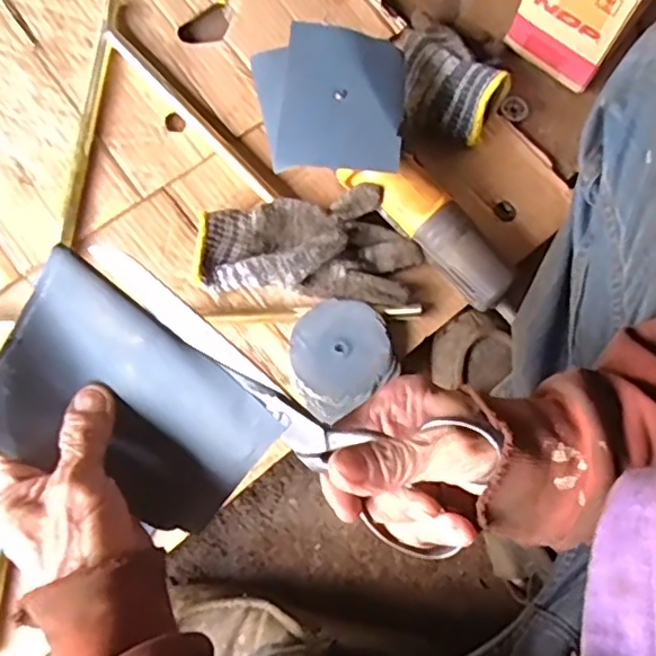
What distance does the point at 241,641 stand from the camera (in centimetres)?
59.4

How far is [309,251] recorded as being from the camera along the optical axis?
637mm

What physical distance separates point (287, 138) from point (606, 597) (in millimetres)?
473

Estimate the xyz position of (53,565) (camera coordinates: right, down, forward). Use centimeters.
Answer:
(-13.2, 11.4, 32.0)

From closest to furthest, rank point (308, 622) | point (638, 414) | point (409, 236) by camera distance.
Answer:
point (638, 414) < point (308, 622) < point (409, 236)

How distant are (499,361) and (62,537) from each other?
0.442 meters

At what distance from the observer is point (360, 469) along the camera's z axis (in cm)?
30.8

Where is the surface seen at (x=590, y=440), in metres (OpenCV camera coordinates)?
(0.130, 0.056, 0.329)

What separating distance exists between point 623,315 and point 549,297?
107 millimetres

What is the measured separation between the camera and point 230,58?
712mm

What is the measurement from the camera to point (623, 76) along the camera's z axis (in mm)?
410

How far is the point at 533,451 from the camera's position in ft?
1.059

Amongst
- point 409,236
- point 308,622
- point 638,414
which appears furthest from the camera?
point 409,236

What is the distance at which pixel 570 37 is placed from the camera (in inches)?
26.39

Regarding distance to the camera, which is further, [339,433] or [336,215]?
[336,215]

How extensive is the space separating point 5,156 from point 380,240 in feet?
1.301

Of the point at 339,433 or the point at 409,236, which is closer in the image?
the point at 339,433

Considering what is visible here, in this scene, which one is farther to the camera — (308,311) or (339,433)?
(308,311)

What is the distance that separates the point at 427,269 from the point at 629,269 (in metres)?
0.272

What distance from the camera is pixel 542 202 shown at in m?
0.693

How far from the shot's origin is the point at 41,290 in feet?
1.185

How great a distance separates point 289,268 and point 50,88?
0.326 meters

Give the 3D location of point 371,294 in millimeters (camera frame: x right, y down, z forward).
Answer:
(42, -32, 647)
